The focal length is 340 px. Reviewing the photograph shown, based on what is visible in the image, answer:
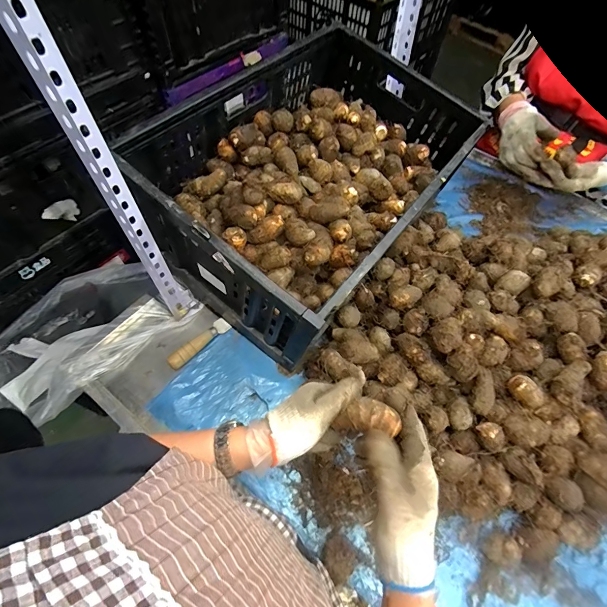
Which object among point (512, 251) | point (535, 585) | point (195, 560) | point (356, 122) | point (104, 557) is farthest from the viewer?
point (356, 122)

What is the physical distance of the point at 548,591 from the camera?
47.1cm

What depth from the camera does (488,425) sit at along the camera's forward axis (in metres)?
0.508

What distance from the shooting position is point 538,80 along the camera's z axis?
2.554 feet

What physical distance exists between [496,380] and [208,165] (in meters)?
0.644

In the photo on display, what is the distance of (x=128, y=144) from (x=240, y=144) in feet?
0.667

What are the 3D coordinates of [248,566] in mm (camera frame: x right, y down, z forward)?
(-41, 194, 250)

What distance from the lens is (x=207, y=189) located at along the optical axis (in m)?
0.623

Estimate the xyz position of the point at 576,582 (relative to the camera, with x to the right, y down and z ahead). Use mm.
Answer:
(388, 396, 481)

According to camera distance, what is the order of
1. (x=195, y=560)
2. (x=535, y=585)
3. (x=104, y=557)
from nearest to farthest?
(x=104, y=557)
(x=195, y=560)
(x=535, y=585)

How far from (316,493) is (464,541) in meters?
0.228

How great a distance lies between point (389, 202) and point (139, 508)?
0.587 metres

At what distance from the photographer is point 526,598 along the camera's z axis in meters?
0.465

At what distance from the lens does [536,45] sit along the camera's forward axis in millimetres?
769

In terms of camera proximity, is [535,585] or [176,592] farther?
[535,585]

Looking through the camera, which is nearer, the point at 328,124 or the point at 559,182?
the point at 328,124

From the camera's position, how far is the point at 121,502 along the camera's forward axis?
0.230 metres

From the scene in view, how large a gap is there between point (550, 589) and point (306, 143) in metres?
0.806

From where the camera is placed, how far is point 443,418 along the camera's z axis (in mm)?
529

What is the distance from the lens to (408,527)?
0.980 feet

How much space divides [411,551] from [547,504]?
0.334 meters

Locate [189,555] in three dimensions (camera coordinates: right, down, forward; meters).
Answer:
(-0.075, 0.166, 0.222)

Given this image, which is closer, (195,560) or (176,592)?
(176,592)
